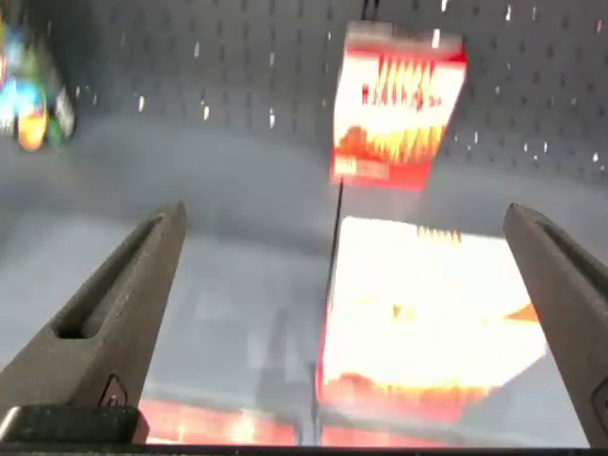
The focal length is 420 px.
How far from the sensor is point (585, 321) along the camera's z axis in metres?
0.09

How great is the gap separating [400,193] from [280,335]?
0.665ft

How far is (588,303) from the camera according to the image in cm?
8.4

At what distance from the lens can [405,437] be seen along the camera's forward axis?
300mm

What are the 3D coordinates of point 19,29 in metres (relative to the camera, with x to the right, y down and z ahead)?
(-0.253, -0.177, 0.374)

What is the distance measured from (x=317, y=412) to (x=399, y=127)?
266mm

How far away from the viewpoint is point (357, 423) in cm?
30.3

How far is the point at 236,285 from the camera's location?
14.67 inches

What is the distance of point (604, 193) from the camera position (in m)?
0.47

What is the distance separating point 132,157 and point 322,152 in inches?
8.37

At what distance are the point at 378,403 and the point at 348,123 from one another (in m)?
0.25

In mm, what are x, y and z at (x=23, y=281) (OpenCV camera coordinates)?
(-242, 47, 364)

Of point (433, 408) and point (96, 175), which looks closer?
point (433, 408)

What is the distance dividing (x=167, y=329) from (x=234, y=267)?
0.258 feet

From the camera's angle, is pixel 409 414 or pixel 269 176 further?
pixel 269 176

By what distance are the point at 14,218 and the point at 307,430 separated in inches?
13.31

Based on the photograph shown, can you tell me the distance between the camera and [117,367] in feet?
0.27

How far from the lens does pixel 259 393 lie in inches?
12.41

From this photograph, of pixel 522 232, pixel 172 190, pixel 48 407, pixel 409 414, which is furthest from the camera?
pixel 172 190

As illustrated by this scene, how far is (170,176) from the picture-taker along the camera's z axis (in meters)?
0.45

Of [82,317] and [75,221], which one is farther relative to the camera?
[75,221]

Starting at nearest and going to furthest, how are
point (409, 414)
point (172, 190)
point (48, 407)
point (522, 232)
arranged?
point (48, 407) → point (522, 232) → point (409, 414) → point (172, 190)

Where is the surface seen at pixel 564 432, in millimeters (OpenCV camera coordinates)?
(199, 156, 305)
